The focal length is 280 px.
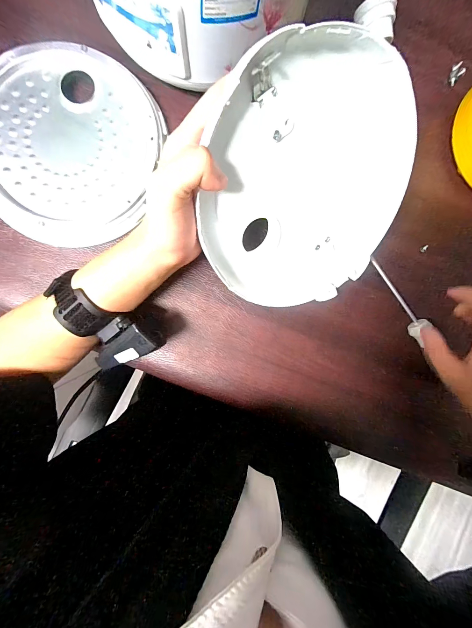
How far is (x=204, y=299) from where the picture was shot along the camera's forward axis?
316mm

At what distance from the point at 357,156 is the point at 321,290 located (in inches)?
5.10

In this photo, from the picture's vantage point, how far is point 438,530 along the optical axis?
0.414 meters

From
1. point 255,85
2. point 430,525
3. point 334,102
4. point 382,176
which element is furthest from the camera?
point 430,525

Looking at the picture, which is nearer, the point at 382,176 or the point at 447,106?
the point at 382,176

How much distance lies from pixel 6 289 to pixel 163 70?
281mm

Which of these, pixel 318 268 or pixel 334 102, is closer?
pixel 334 102

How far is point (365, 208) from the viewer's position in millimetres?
279

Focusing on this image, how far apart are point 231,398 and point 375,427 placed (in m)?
0.173

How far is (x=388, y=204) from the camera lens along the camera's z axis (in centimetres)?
28.0

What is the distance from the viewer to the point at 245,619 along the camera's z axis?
12.2cm

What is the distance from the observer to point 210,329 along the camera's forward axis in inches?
12.51

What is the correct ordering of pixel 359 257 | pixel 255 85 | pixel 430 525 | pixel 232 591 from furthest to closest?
1. pixel 430 525
2. pixel 359 257
3. pixel 255 85
4. pixel 232 591

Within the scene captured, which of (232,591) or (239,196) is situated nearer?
(232,591)

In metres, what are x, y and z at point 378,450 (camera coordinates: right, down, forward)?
(0.167, 0.159, 0.327)

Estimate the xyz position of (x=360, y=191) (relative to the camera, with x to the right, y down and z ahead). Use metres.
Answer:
(0.119, -0.117, 0.269)

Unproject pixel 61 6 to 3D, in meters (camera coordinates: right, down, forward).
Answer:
(-0.241, -0.427, 0.389)

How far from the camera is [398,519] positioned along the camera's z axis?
1.558ft

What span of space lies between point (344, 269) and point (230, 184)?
0.161 m

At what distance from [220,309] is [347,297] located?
148 mm

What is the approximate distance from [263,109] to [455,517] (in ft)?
1.817

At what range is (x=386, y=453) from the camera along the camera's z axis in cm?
32.7

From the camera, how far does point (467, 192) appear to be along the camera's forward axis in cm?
34.4
